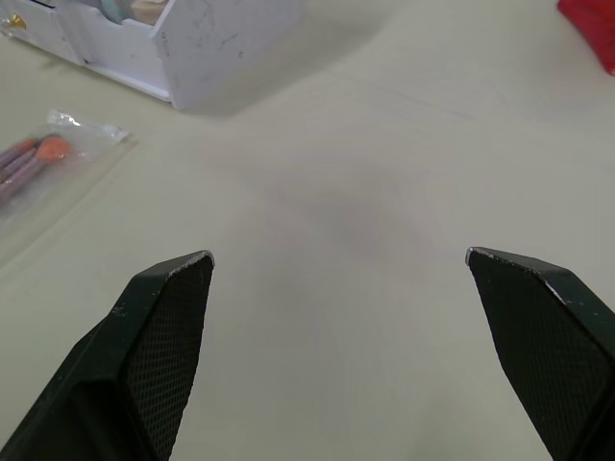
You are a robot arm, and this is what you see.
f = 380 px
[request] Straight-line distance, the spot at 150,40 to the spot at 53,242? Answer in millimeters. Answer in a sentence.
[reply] Between the spot at 150,40 and the spot at 53,242, the distance is 159 millimeters.
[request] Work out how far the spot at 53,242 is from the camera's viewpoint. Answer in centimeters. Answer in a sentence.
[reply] Looking through the camera, the spot at 53,242 is about 24.3 centimeters away.
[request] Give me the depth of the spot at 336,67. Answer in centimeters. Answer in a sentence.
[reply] From the lens, the spot at 336,67 is about 36.2 centimeters away.
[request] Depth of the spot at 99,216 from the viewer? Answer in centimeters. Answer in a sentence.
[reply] The estimated depth of the spot at 99,216 from the camera is 25.5 centimeters.
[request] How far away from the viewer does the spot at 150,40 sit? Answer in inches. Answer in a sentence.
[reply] Along the camera's viewing axis, the spot at 150,40 is 10.9 inches out.
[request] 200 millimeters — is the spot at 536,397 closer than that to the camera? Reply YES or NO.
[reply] YES
